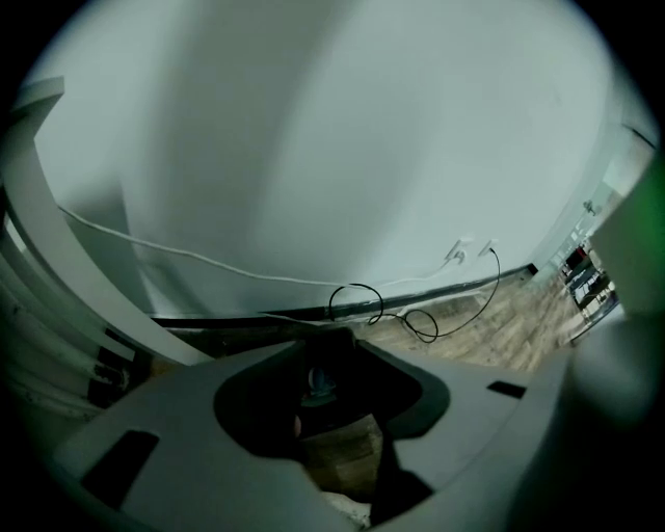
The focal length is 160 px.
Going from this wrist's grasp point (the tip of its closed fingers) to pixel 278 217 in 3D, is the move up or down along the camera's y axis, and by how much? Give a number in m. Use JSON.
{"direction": "up", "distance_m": 0.142}

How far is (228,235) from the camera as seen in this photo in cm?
27.1

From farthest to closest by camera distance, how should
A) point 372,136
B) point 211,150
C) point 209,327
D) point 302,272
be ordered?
point 209,327
point 302,272
point 372,136
point 211,150

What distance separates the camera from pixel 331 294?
524mm

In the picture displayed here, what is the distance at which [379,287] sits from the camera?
55.2 centimetres

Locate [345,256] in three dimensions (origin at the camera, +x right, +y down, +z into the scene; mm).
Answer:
(34, -24, 392)

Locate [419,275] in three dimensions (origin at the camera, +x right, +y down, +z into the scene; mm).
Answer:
(336, 39, 558)

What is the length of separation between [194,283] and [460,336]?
1.127 metres

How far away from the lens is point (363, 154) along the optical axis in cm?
21.9

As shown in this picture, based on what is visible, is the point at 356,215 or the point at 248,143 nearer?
the point at 248,143

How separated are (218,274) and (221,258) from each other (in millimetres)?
68

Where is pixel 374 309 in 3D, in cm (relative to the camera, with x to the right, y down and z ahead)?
(18.2, 18.6, 64.4)

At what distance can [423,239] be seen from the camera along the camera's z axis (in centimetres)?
40.8

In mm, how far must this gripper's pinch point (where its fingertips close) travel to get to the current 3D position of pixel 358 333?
566

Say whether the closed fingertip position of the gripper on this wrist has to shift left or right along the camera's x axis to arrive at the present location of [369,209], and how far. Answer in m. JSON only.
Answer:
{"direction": "right", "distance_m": 0.068}

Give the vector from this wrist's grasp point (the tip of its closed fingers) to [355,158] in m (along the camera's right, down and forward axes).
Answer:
(0.031, -0.226, 0.113)

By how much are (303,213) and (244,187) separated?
0.365 ft

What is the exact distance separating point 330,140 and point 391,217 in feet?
0.669

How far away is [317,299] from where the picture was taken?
53.0cm

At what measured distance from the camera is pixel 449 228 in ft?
1.294

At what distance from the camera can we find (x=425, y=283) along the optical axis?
0.622 metres

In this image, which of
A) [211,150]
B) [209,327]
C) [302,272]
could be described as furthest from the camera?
[209,327]

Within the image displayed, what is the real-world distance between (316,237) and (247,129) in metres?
0.227

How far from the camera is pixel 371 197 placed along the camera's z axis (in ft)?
0.932

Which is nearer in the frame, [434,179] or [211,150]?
[211,150]

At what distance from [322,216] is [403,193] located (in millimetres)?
173
